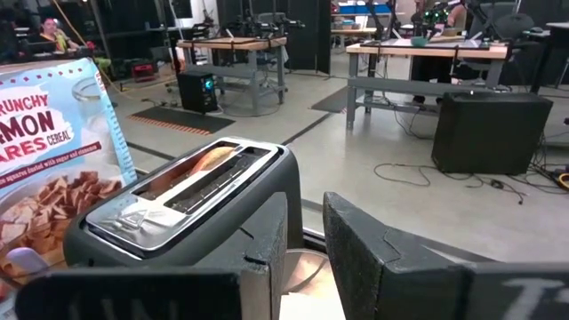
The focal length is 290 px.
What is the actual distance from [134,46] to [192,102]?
1668 millimetres

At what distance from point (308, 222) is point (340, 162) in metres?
0.80

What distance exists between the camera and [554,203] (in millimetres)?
1760

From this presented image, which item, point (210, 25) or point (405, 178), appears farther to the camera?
point (210, 25)

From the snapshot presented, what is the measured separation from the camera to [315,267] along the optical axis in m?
0.38

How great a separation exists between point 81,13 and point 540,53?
491.6 cm

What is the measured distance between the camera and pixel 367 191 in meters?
1.98

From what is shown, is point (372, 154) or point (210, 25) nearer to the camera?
point (372, 154)

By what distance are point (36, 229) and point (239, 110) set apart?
11.040ft

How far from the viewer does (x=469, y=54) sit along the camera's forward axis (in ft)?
6.78

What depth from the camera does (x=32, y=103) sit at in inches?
11.69

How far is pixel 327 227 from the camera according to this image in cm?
9.5

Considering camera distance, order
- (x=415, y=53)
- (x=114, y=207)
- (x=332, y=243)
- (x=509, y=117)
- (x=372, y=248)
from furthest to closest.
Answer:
1. (x=415, y=53)
2. (x=509, y=117)
3. (x=114, y=207)
4. (x=332, y=243)
5. (x=372, y=248)

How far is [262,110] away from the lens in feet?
11.76

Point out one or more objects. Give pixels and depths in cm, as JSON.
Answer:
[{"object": "bagel", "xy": [209, 160], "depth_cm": 33.5}]

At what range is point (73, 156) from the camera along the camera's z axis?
340 millimetres

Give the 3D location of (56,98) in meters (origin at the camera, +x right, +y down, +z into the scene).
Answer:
(-0.247, -0.065, 0.312)

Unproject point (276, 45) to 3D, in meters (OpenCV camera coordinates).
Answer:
(-0.077, -1.295, 3.331)
